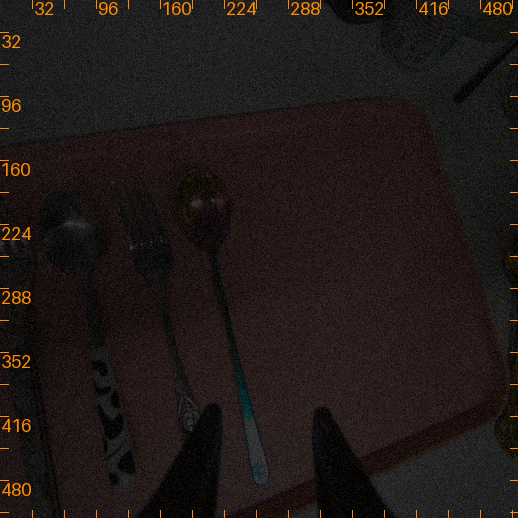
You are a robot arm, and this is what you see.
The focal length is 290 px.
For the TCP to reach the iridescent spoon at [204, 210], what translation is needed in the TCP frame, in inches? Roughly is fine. To get to the iridescent spoon at [204, 210]: 2 inches left, 1 inch up and 5 inches forward.
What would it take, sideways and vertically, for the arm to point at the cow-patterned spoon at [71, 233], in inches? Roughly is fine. Needs 5 inches left and 0 inches up to point at the cow-patterned spoon at [71, 233].
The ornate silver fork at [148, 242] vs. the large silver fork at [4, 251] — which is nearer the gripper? That would be the ornate silver fork.
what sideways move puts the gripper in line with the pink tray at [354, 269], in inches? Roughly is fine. 3 inches right or so.
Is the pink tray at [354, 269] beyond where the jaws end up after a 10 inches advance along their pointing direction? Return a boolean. False
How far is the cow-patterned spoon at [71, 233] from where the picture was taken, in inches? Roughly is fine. Its depth is about 8 inches.
